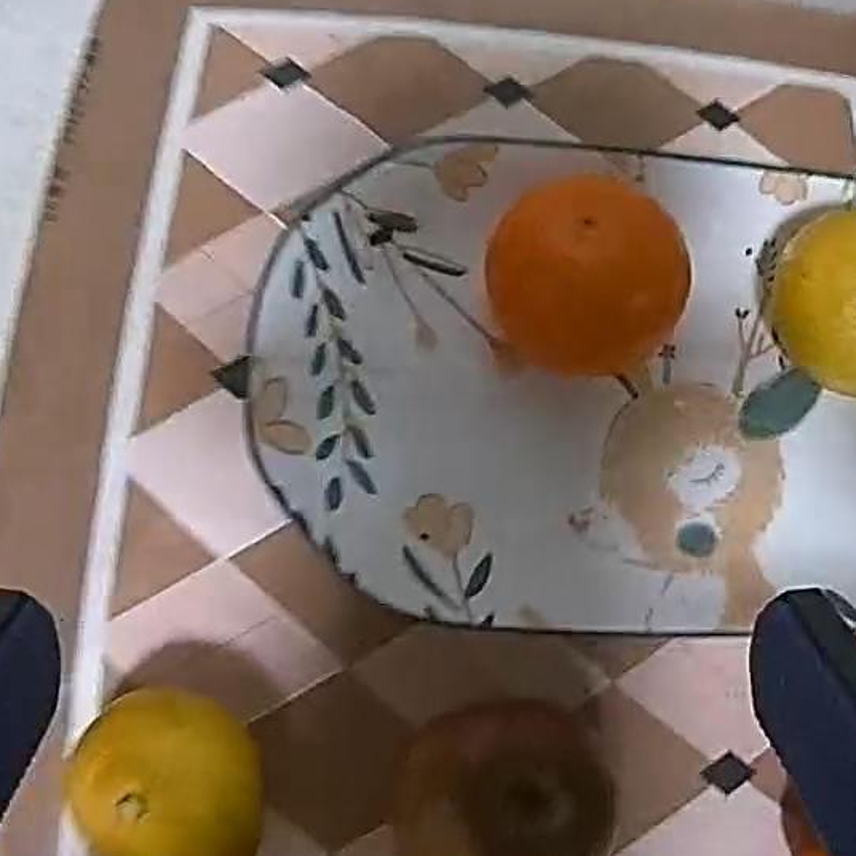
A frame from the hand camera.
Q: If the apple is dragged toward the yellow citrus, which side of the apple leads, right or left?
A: left
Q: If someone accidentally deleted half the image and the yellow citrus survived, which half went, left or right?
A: right
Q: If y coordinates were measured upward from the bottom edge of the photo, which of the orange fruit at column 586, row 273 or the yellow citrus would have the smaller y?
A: the yellow citrus
